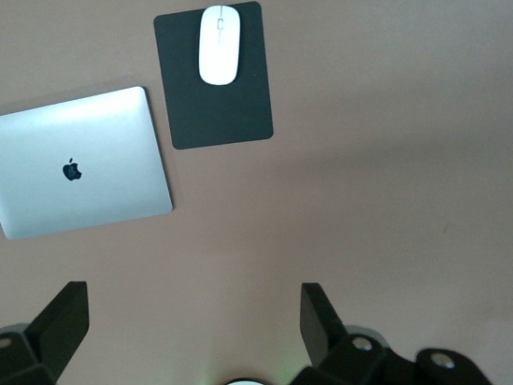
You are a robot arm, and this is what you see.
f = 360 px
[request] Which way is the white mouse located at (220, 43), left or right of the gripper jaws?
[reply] right
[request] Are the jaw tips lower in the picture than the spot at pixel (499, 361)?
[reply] no
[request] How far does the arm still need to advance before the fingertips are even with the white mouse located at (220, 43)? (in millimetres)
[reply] 387 millimetres
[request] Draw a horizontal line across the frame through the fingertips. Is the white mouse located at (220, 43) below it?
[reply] no
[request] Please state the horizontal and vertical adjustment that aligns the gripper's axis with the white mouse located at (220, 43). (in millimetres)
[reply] 14 millimetres to the right, 207 millimetres up
